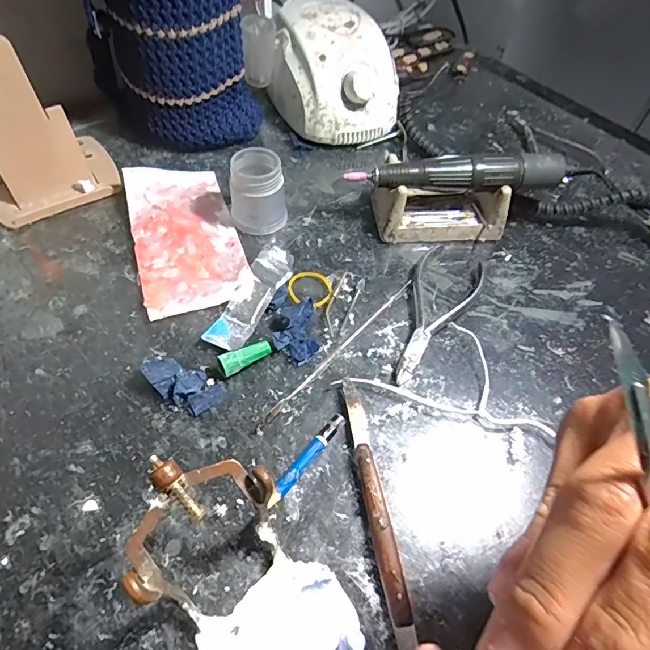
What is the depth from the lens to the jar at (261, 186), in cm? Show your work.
Edge pixels: (256, 147), (260, 235)
True size across the view ≈ 6.8 cm
Size in the image = √((260 - 256)² + (235 - 147)²) = 88 px
Focal length ≈ 450 px
Distance = focal length · true size / size in the image = 450 · 6.8 / 88 = 34.8 cm
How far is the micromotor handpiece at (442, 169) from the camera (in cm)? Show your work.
Edge pixels: (345, 173), (567, 173)
True size across the view ≈ 16.7 cm
Size in the image = 567 - 345 = 222 px
Distance = focal length · true size / size in the image = 450 · 16.7 / 222 = 33.9 cm
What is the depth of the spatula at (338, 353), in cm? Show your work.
Edge pixels: (256, 430), (411, 281)
True size across the view ≈ 14.1 cm
Size in the image = √((411 - 256)² + (430 - 281)²) = 215 px
Distance = focal length · true size / size in the image = 450 · 14.1 / 215 = 29.5 cm
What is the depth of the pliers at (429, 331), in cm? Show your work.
Edge pixels: (483, 266), (394, 379)
True size across the view ≈ 10.1 cm
Size in the image = √((483 - 394)² + (379 - 266)²) = 144 px
Distance = focal length · true size / size in the image = 450 · 10.1 / 144 = 31.6 cm
